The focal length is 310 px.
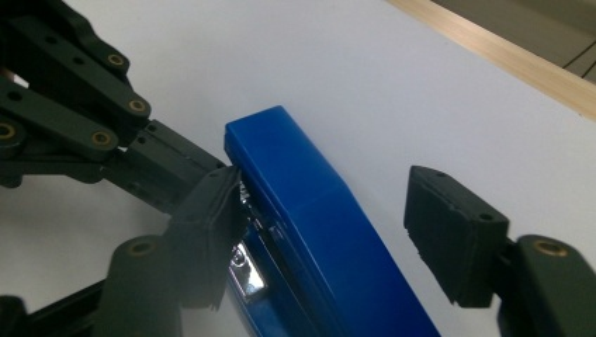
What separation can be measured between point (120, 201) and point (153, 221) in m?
0.021

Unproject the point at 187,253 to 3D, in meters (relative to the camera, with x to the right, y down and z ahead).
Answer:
(-0.023, 0.018, 0.064)

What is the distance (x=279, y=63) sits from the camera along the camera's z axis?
0.231m

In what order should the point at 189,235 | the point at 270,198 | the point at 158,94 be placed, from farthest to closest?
1. the point at 158,94
2. the point at 270,198
3. the point at 189,235

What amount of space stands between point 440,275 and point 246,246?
65mm

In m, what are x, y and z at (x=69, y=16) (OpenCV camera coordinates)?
(-0.081, -0.054, 0.107)

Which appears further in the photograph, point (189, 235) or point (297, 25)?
point (297, 25)

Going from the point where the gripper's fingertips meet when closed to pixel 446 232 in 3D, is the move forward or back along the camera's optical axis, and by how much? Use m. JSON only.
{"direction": "back", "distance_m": 0.036}

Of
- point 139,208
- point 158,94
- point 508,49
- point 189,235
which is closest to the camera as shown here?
point 189,235

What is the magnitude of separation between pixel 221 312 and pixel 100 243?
0.208 feet

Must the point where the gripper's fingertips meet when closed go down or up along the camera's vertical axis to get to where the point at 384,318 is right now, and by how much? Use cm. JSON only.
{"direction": "down", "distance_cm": 3.1}

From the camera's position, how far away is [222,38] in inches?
9.76

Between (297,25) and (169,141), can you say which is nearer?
(169,141)

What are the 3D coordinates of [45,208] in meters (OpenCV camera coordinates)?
(-0.119, 0.019, 0.143)

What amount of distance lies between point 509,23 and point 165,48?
132.8 centimetres

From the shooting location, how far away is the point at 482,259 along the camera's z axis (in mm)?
69

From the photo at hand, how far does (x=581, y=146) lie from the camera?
194 millimetres

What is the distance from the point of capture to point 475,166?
7.03 inches

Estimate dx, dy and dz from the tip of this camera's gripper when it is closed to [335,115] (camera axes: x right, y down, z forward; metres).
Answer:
(0.016, -0.040, 0.086)

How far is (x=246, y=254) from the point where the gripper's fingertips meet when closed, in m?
0.038

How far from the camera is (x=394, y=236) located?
14.7 centimetres

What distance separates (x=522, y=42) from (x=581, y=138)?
120.4 centimetres

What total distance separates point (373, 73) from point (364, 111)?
0.151ft

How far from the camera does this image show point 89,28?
111mm

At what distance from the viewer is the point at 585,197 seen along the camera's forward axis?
0.169m

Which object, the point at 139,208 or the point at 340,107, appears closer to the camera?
the point at 139,208

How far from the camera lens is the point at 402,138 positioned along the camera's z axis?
0.189 meters
